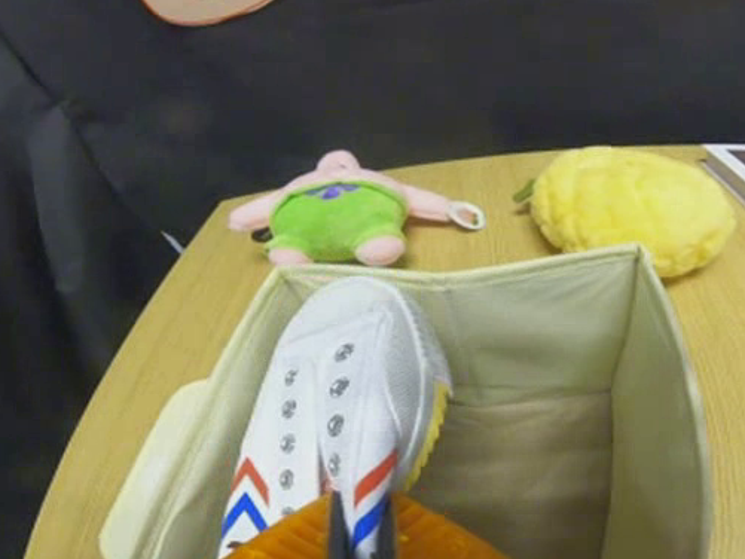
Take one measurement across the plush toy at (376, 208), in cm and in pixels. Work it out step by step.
Real span ≈ 25.5 cm
Edges: (241, 206), (479, 210)
Span in pixels = sqrt((479 - 241)^2 + (210 - 206)^2) = 238 px
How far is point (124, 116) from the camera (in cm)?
72.6
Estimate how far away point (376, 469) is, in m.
0.132
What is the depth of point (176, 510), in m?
0.175
